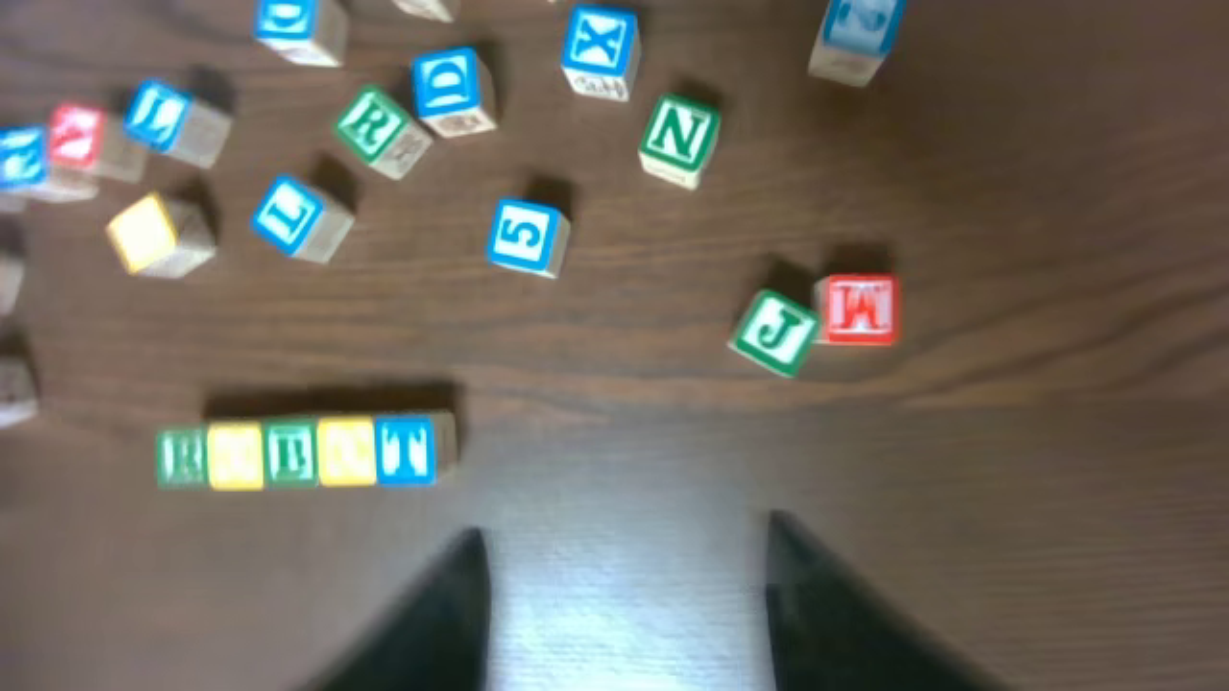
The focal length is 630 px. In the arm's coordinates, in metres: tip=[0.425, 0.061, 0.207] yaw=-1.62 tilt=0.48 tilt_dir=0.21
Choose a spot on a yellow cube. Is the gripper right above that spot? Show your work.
Yellow cube: pixel (342, 432)
Spot straight below the gripper: (669, 428)
Error right in the picture ~ -0.157 m
Error up in the picture ~ -0.003 m
Picture right, in the arm's axes = (cos(yaw), sin(yaw)) = (cos(-1.62), sin(-1.62)) = (-0.049, -0.999)
Picture up, in the arm's axes = (-sin(yaw), cos(yaw)) = (0.999, -0.049)
Move = error right * picture right + error up * picture up = -0.157 * (-0.049, -0.999) + (-0.003) * (0.999, -0.049) = (0.005, 0.157) m
New position = tip + move = (0.425, 0.061) + (0.005, 0.157) = (0.430, 0.218) m
Length of the move = sqrt(0.005**2 + 0.157**2) = 0.157 m
Lined up (within 0.02 m)? 0.157 >= 0.02, so no
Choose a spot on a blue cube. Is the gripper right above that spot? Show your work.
Blue cube: pixel (603, 31)
Spot straight below the gripper: (669, 428)
Error right in the picture ~ -0.029 m
Error up in the picture ~ 0.186 m
Picture right, in the arm's axes = (cos(yaw), sin(yaw)) = (cos(-1.62), sin(-1.62)) = (-0.049, -0.999)
Picture up, in the arm's axes = (-sin(yaw), cos(yaw)) = (0.999, -0.049)
Move = error right * picture right + error up * picture up = -0.029 * (-0.049, -0.999) + 0.186 * (0.999, -0.049) = (0.187, 0.020) m
New position = tip + move = (0.425, 0.061) + (0.187, 0.020) = (0.612, 0.081) m
Length of the move = sqrt(0.187**2 + 0.020**2) = 0.188 m
Lined up (within 0.02 m)? 0.188 >= 0.02, so no
